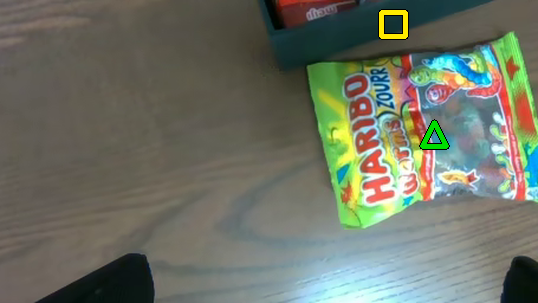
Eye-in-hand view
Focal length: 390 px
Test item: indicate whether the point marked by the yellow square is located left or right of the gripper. Right
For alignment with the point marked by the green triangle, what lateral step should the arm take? Right: 3.3 inches
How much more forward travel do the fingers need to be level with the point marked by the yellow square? About 10.1 inches
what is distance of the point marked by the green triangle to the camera About 11.7 inches
